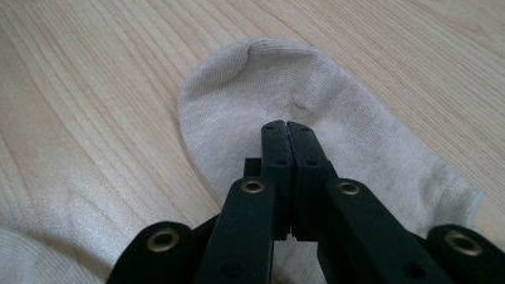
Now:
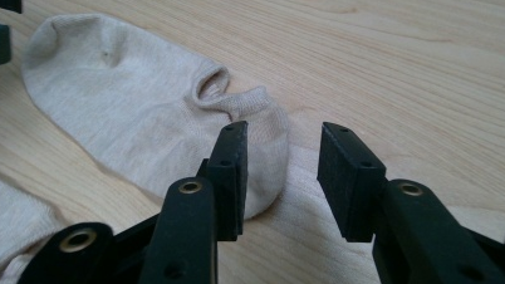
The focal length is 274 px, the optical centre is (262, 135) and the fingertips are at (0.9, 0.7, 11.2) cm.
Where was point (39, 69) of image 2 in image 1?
[201, 102]
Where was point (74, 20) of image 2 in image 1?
[280, 50]
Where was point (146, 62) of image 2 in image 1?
[354, 136]
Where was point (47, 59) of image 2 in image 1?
[214, 88]
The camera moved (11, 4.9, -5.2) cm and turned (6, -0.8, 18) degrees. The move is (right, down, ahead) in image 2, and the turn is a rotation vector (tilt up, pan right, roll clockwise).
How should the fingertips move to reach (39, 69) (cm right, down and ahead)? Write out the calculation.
Same point in image 1: (201, 102)
Lens distortion: small
Corrected for the turn = (201, 102) rotated by (-6, 0.8, -18) degrees = (202, 150)
Shift in x = 202 - 39 = 163 px
Pixels from centre = 202 - 262 = -60 px
Depth = (focal length * move right - pixels from centre * move ahead) / shift = (274 * 11 - (-60) * (-5.2)) / 163 = (3014 - 312) / 163 = 2702 / 163 = 16.6 cm
Right of the camera = (x - centre x) * depth / focal length = (39 - 262) * 16.6 / 274 = -13.5 cm
Down from the camera = (y - centre y) * depth / focal length = (69 - 135) * 16.6 / 274 = -4.0 cm
Offset = (right, down, depth) - fingertips = (-13.5, -4.0, 16.6) - (0.9, 0.7, 11.2) = (-14.4, -4.7, 5.4) cm
Between the fingers? no
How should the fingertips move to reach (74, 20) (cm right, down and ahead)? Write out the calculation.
Same point in image 1: (280, 50)
Lens distortion: small
Corrected for the turn = (280, 50) rotated by (-6, 0.8, -18) degrees = (261, 78)
Shift in x = 261 - 74 = 187 px
Pixels from centre = 261 - 262 = -1 px
Depth = (focal length * move right - pixels from centre * move ahead) / shift = (274 * 11 - (-1) * (-5.2)) / 187 = (3014 - 5.2) / 187 = 3008.8 / 187 = 16.1 cm
Right of the camera = (x - centre x) * depth / focal length = (74 - 262) * 16.1 / 274 = -11.0 cm
Down from the camera = (y - centre y) * depth / focal length = (20 - 135) * 16.1 / 274 = -6.8 cm
Offset = (right, down, depth) - fingertips = (-11.0, -6.8, 16.1) - (0.9, 0.7, 11.2) = (-11.9, -7.5, 4.9) cm
Between the fingers? no
